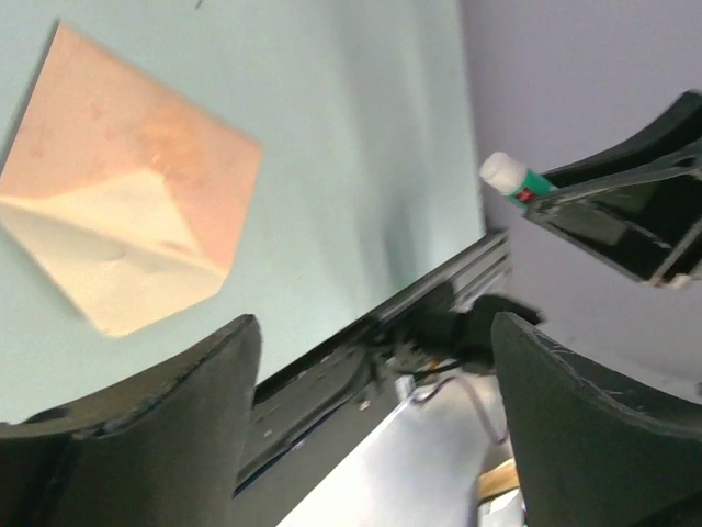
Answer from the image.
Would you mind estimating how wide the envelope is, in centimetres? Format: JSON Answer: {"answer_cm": 16.3}
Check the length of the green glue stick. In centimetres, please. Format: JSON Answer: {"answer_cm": 3.3}
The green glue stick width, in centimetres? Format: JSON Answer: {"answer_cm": 1.9}
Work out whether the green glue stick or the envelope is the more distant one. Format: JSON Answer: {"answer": "envelope"}
